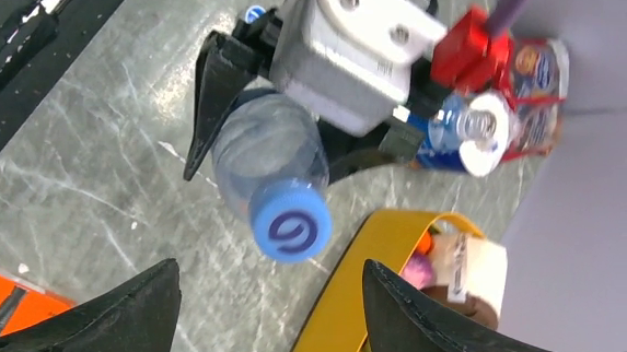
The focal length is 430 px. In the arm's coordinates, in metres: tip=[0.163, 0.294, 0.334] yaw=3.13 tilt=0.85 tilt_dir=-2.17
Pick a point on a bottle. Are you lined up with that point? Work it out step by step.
Bottle: pixel (268, 154)
Spot straight below the gripper: (104, 179)
Error right in the picture ~ 0.034 m
Error up in the picture ~ 0.036 m
Picture right, in the arm's axes = (cos(yaw), sin(yaw)) = (cos(3.13), sin(3.13)) = (-1.000, 0.012)
Picture up, in the arm's axes = (-sin(yaw), cos(yaw)) = (-0.012, -1.000)
Move = error right * picture right + error up * picture up = 0.034 * (-1.000, 0.012) + 0.036 * (-0.012, -1.000) = (-0.034, -0.036) m
New position = tip + move = (0.163, 0.294) + (-0.034, -0.036) = (0.129, 0.258) m
Distance to move = sqrt((-0.034)**2 + (-0.036)**2) = 0.050 m
Lined up (within 0.02 m)? 0.050 >= 0.02, so no
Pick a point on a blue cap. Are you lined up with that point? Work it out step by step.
Blue cap: pixel (290, 214)
Spot straight below the gripper: (104, 179)
Error right in the picture ~ 0.016 m
Error up in the picture ~ 0.016 m, after correcting for the viewing angle (in raw pixels, the point is below the landing spot)
Picture right, in the arm's axes = (cos(yaw), sin(yaw)) = (cos(3.13), sin(3.13)) = (-1.000, 0.012)
Picture up, in the arm's axes = (-sin(yaw), cos(yaw)) = (-0.012, -1.000)
Move = error right * picture right + error up * picture up = 0.016 * (-1.000, 0.012) + 0.016 * (-0.012, -1.000) = (-0.016, -0.016) m
New position = tip + move = (0.163, 0.294) + (-0.016, -0.016) = (0.147, 0.278) m
Distance to move = sqrt((-0.016)**2 + (-0.016)**2) = 0.023 m
Lined up (within 0.02 m)? 0.023 >= 0.02, so no
